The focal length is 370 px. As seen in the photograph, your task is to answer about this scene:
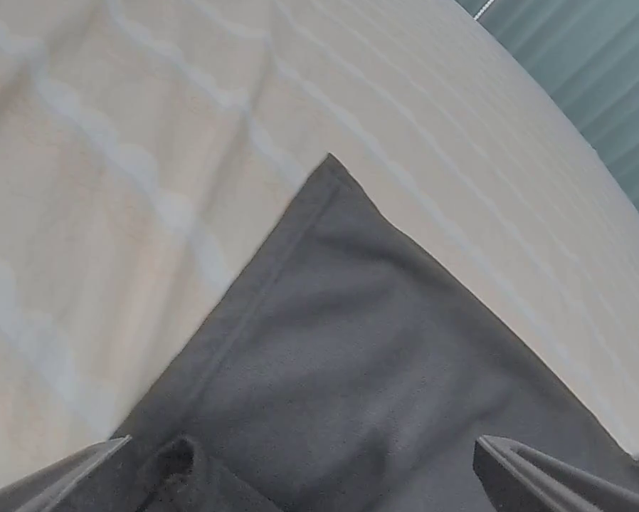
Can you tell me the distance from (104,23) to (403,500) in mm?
298

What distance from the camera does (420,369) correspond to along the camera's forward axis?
0.574ft

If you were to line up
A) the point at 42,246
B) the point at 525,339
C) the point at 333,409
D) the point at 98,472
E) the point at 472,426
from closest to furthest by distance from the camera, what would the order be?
the point at 98,472, the point at 42,246, the point at 333,409, the point at 472,426, the point at 525,339

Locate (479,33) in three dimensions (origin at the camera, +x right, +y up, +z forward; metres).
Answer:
(0.411, 0.569, 0.827)

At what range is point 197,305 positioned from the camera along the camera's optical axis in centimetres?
13.8

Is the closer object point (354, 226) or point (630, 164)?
point (354, 226)

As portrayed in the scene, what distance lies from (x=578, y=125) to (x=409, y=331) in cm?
151.7

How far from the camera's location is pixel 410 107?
329 millimetres

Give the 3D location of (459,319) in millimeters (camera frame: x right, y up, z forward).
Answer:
(82, -37, 209)

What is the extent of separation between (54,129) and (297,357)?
14.5 cm

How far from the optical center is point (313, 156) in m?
0.218

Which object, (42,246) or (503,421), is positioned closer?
(42,246)

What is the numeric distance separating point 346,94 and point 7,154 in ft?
0.765

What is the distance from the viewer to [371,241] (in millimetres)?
200

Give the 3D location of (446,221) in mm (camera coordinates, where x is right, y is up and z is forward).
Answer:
(92, 25, 261)

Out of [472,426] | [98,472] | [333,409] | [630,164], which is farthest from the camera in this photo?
[630,164]

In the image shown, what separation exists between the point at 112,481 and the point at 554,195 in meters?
0.549

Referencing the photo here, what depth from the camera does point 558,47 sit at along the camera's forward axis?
3.649ft

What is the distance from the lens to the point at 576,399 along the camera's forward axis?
24.7 centimetres

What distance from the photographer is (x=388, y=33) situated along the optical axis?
16.49 inches

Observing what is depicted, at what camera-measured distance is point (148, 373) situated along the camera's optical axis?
4.55 inches

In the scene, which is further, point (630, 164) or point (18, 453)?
point (630, 164)
